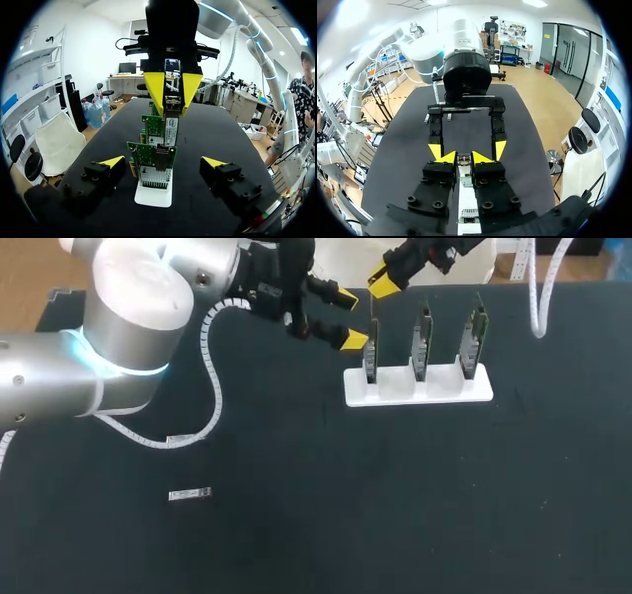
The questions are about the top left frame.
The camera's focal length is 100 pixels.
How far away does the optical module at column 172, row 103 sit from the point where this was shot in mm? approximately 89 mm
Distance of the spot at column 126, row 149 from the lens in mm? approximately 308 mm
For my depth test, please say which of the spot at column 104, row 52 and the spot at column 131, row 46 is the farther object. the spot at column 104, row 52
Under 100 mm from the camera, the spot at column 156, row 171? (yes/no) no
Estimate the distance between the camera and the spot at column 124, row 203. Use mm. approximately 160 mm
